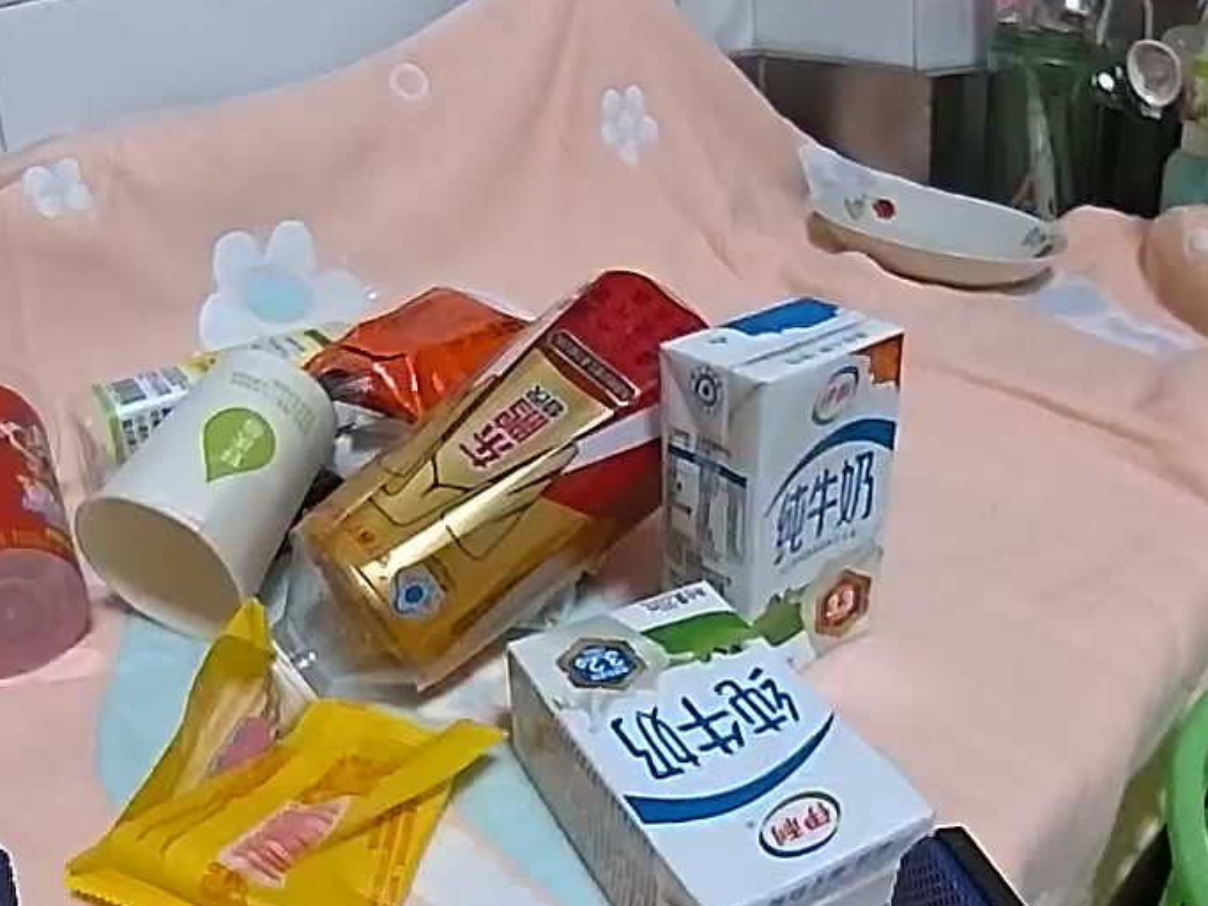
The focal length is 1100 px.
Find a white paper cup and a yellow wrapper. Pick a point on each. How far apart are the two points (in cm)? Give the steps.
White paper cup: pixel (184, 533), depth: about 32.8 cm
Yellow wrapper: pixel (273, 837), depth: about 25.6 cm
Difference across the image: about 8.3 cm
Depth difference = 32.8 - 25.6 = 7.2 cm
Total distance = sqrt(difference across the image^2 + depth difference^2) = sqrt(8.3^2 + 7.2^2) = 11.0 cm
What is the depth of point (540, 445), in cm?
32.1
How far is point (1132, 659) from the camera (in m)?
0.324
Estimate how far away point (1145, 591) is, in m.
0.350
